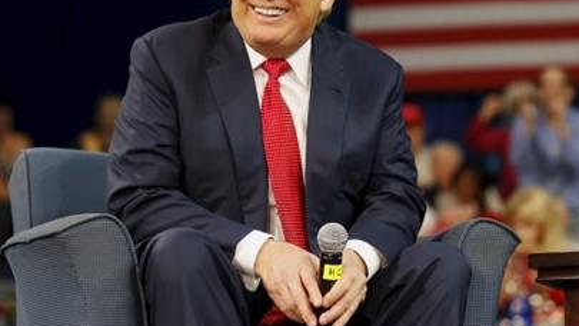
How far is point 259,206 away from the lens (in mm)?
5799

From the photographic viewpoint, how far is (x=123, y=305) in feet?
17.4

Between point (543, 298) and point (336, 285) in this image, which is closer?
point (336, 285)

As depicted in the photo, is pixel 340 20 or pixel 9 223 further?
pixel 340 20

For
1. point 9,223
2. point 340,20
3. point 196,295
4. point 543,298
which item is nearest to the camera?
point 196,295

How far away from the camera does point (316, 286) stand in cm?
527

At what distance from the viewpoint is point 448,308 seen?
5396 mm

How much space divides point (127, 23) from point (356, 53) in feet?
32.6

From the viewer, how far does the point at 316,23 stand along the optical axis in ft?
20.3

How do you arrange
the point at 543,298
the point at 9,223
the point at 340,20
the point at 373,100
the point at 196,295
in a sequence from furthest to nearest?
the point at 340,20 > the point at 9,223 > the point at 543,298 > the point at 373,100 > the point at 196,295

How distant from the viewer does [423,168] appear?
526 inches

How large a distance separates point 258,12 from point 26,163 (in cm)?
53

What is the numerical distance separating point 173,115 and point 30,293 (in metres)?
0.61

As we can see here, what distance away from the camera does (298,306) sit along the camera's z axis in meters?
5.25

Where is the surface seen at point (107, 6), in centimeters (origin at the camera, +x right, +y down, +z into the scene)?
(-95, -82, 1624)

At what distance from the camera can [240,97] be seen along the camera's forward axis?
5905mm

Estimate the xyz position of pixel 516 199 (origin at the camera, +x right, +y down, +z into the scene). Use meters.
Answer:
(0.83, 0.13, 11.30)

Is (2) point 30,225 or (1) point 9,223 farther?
(1) point 9,223

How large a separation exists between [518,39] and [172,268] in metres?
12.0

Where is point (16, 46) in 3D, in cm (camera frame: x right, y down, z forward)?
(-145, -62, 1653)

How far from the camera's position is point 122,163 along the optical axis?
5773mm

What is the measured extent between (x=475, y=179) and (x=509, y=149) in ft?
2.28

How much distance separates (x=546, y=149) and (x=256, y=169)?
7.25 metres
